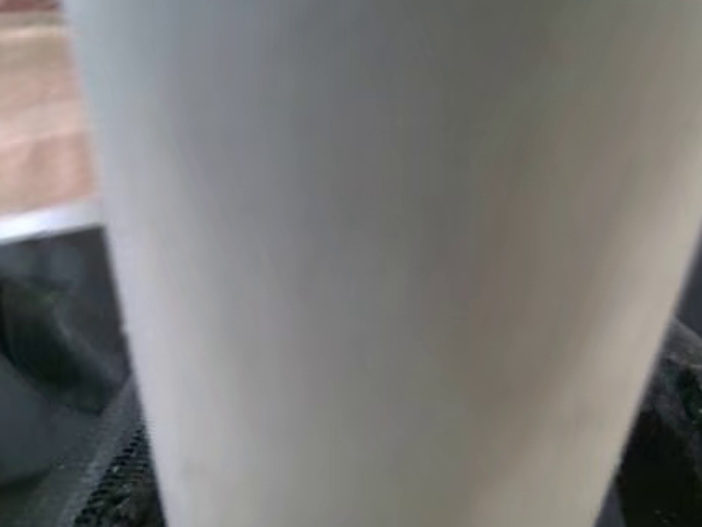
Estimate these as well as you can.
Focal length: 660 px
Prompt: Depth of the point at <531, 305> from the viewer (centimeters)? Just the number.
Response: 4.9

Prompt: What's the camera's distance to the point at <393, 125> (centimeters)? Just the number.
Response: 4.4

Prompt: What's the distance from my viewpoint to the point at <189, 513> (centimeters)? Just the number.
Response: 5.9

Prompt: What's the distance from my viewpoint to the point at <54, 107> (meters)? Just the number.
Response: 0.660

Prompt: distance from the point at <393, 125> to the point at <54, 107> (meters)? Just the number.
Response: 0.700

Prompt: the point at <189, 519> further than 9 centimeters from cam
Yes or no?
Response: no

